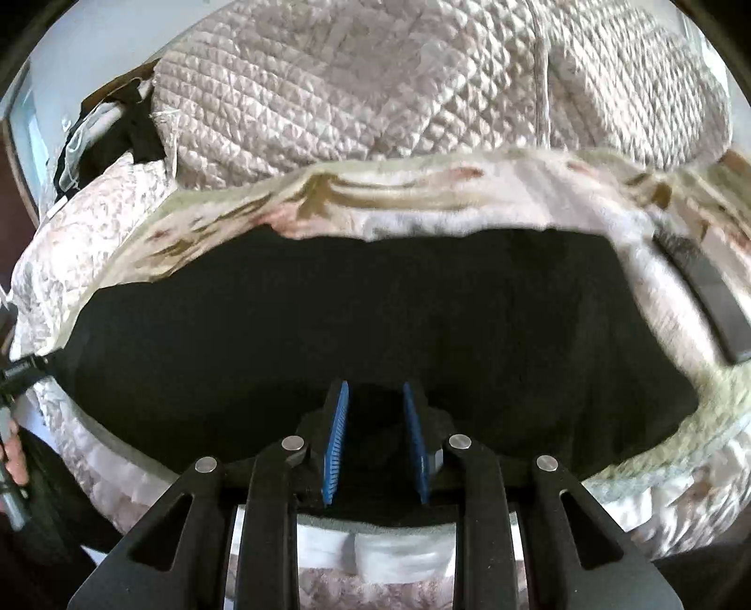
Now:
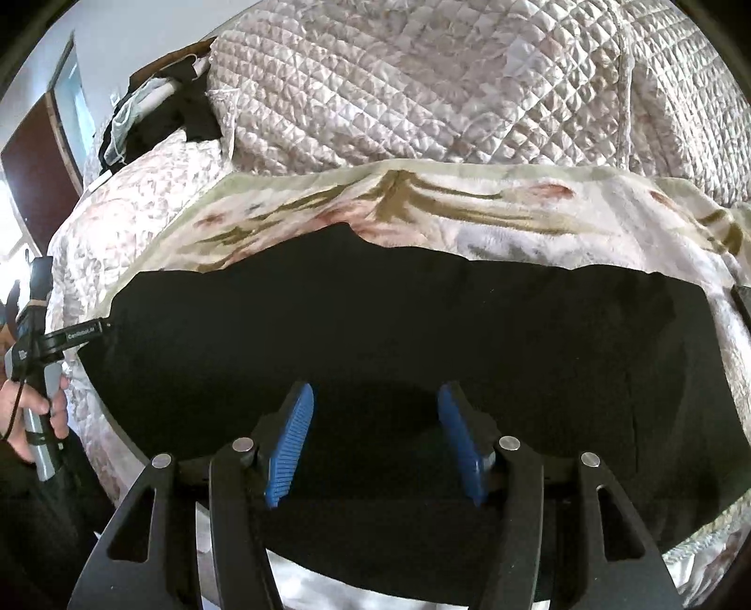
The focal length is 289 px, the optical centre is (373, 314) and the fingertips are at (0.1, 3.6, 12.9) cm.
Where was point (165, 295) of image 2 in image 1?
[123, 308]
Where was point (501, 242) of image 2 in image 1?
[404, 222]
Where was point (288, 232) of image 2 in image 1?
[224, 239]
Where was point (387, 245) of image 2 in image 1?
[301, 238]
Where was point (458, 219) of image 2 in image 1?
[370, 209]
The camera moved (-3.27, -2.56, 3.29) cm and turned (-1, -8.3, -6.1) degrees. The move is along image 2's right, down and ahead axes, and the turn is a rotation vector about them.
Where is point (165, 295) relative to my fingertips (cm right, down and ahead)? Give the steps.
Same point in image 1: (123, 308)
Lens distortion: too large to triangulate
Depth by eye ≈ 25.7 cm
Right of the camera ≈ -22.8 cm
Down from the camera ≈ -2.1 cm
From the fingertips = (right, down, depth) − fingertips = (-22.8, -2.1, 25.7) − (0.1, 3.6, 12.9) = (-22.9, -5.7, 12.8) cm
Between the fingers? no
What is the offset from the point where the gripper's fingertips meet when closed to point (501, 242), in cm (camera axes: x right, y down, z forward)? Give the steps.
Same point in image 1: (404, 222)
Lens distortion: too large to triangulate
Depth by eye ≈ 22.2 cm
Right of the camera ≈ 10.9 cm
Down from the camera ≈ -6.1 cm
From the fingertips = (right, down, depth) − fingertips = (10.9, -6.1, 22.2) − (0.1, 3.6, 12.9) = (10.8, -9.7, 9.3) cm
Between the fingers? no
